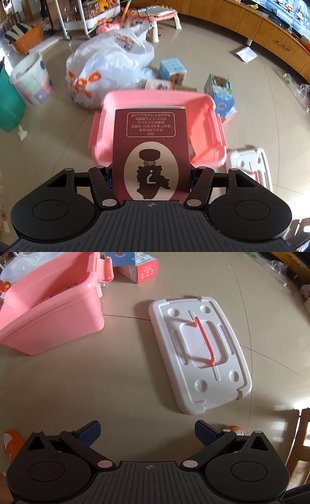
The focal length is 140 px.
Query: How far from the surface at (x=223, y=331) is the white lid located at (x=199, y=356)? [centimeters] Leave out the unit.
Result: 10.5
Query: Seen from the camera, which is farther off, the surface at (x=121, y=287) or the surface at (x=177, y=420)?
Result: surface at (x=121, y=287)
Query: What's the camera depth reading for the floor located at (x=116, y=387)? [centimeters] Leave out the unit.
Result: 29.3
